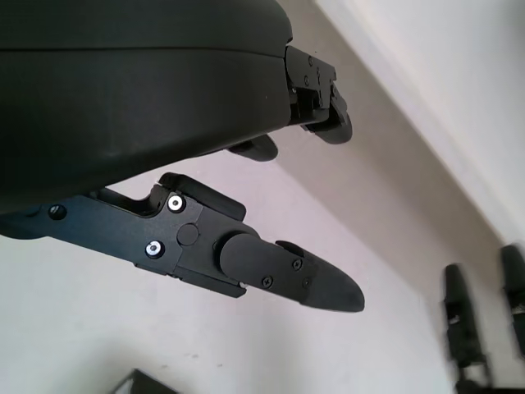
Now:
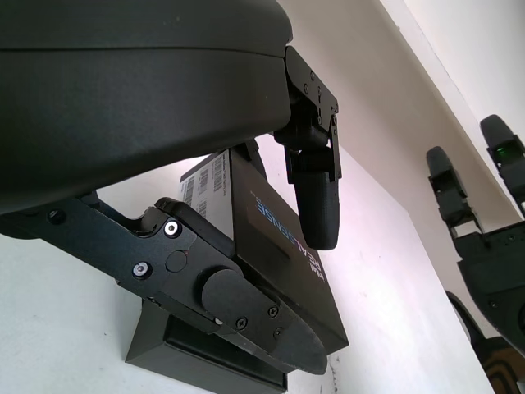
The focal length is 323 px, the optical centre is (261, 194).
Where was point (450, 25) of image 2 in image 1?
[448, 139]
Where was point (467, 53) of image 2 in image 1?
[468, 164]
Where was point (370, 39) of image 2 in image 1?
[365, 148]
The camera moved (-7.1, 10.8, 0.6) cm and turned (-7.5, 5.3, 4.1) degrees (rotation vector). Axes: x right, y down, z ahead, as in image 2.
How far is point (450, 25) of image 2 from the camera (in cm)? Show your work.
Same point in image 1: (448, 139)
Lens distortion: small
Without the rotation = (448, 139) rotated by (7.5, -5.3, -4.1) degrees = (410, 86)
Shift in y = 86 - 25 = 61 px
Pixels from centre = 86 - 194 = -108 px
Depth = (focal length · move down - pixels from centre · move ahead) / shift = (323 · 10.8 - (-108) · 0.6) / 61 = (3488.4 - (-64.8)) / 61 = 3553.2 / 61 = 58.2 cm
